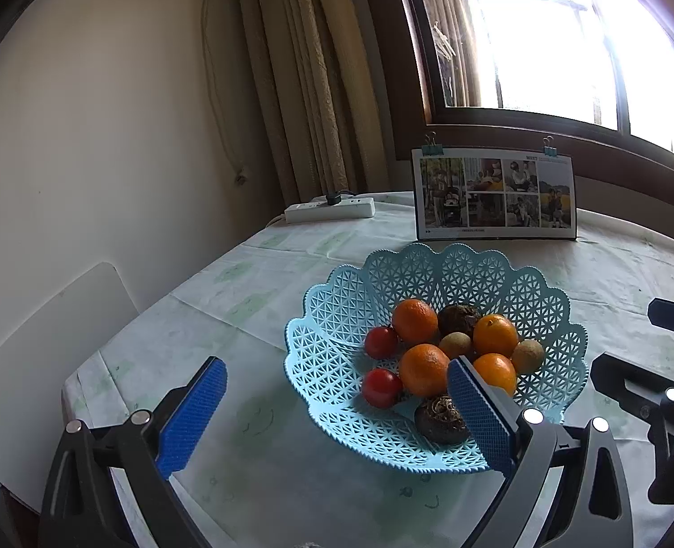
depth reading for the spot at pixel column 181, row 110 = 0.582 m
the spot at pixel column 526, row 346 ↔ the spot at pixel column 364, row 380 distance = 0.119 m
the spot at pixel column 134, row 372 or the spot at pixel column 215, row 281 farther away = the spot at pixel column 215, row 281
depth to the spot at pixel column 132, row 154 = 0.502 m
